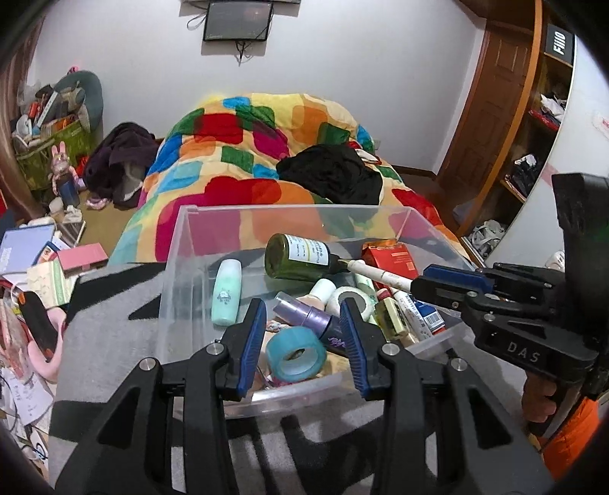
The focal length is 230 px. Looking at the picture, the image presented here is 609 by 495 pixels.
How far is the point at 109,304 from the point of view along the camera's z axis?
0.165 metres

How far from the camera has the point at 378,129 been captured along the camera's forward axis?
1.776m

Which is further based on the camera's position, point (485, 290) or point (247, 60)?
point (247, 60)

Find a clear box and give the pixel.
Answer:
(183, 267)

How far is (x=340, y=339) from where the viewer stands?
0.164m

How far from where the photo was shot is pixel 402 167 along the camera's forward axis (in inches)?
84.37

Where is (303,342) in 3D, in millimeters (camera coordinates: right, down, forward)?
(-1, 60, 137)

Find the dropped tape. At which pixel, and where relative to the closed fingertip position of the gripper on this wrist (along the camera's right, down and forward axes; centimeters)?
(296,354), offset (-0.5, 3.7, 1.2)

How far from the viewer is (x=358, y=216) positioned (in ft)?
0.801

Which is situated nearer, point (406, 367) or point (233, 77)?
point (406, 367)

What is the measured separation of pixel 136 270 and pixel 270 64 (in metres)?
1.574

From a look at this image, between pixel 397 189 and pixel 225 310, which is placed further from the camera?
pixel 397 189

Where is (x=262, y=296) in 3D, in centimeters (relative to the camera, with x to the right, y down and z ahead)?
(-4.1, 4.8, 21.6)

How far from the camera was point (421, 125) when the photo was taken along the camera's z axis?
71.05 inches

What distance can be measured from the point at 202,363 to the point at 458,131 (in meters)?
2.569

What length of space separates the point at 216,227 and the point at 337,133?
0.765 meters

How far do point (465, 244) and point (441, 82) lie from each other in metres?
1.492

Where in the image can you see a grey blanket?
(110, 331)

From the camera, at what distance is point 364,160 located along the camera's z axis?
77.9 centimetres

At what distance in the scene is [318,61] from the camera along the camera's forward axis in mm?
1245
